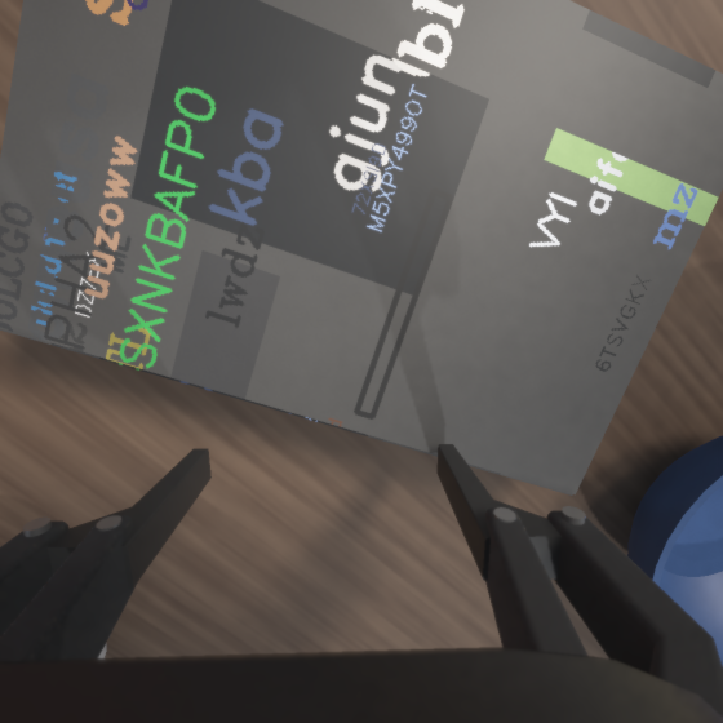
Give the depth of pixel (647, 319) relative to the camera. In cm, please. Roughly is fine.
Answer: 12 cm
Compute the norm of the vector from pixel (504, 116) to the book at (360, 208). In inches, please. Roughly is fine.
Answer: 2 in
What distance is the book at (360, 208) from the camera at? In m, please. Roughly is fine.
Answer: 0.11 m
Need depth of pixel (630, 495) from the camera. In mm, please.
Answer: 174 mm
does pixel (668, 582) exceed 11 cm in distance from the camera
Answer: yep
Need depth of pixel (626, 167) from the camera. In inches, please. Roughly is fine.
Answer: 4 in
